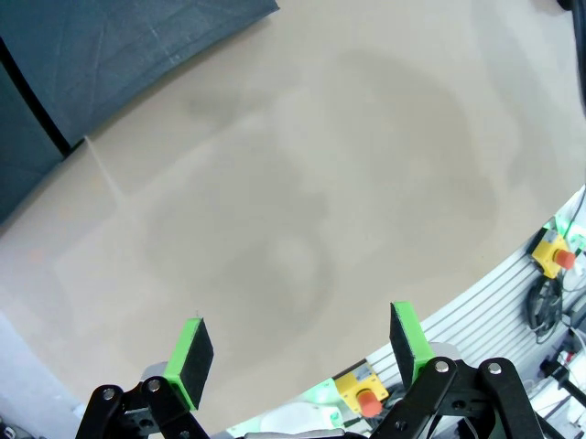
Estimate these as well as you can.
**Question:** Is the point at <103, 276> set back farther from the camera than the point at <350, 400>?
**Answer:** no

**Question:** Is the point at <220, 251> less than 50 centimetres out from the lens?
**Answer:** yes

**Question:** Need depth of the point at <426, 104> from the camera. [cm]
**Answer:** around 33.8 centimetres

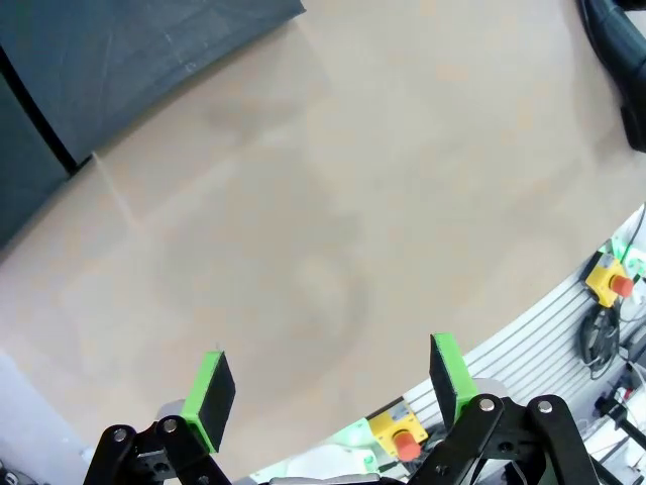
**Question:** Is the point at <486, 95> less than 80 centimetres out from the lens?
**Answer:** yes

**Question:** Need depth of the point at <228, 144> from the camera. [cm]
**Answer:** around 31.1 centimetres

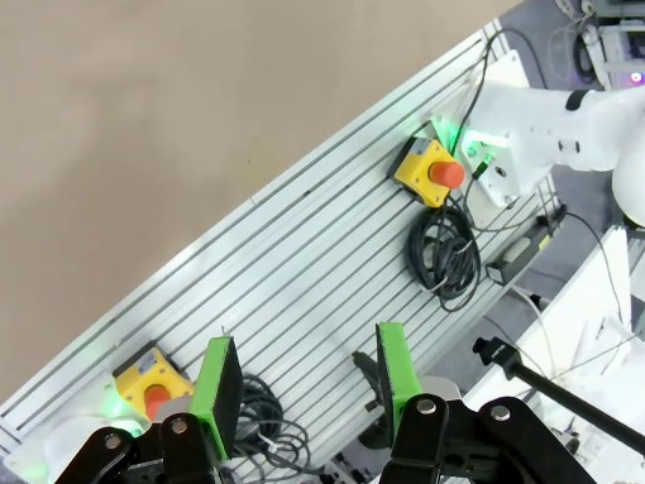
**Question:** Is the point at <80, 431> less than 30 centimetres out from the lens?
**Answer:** no

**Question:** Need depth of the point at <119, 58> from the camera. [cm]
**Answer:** around 34.6 centimetres

